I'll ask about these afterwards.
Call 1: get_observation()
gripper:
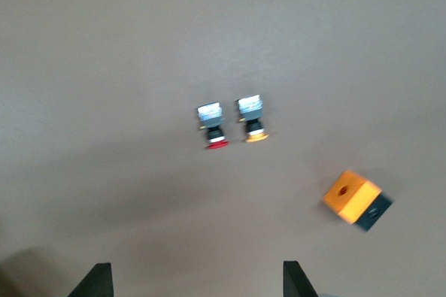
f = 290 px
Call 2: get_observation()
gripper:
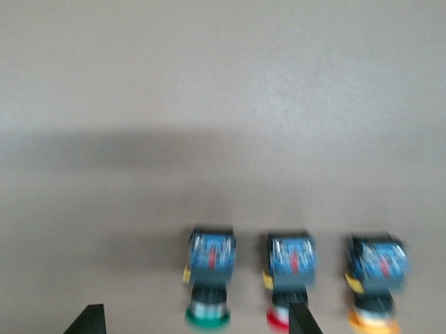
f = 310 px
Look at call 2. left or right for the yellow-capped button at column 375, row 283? For alignment with the yellow-capped button at column 375, row 283, the direction of travel is right.
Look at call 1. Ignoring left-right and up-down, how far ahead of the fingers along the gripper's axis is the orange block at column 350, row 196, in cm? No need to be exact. The remaining forward travel before the fingers are even with the orange block at column 350, row 196 is 33 centimetres.
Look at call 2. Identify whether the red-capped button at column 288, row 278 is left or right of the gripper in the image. To center on the red-capped button at column 288, row 278, the arm must translate right.
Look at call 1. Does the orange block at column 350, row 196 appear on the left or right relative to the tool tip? With the gripper as reference, the orange block at column 350, row 196 sits to the right.
